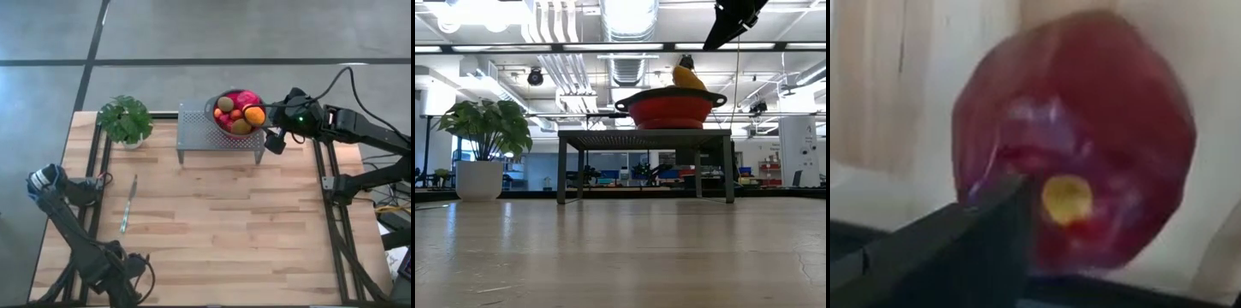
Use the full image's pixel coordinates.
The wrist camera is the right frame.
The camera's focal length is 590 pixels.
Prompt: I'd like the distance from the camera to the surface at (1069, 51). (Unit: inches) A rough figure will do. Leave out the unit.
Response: 6

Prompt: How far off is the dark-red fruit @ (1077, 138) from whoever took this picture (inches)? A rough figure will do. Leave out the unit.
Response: 6

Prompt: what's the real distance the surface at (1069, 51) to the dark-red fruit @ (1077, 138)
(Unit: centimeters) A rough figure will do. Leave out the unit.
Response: 3

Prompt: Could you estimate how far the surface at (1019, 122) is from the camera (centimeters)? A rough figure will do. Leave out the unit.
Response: 15

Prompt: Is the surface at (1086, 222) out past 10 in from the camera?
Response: No.

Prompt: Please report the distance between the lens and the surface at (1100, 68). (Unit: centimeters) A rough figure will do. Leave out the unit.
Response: 16

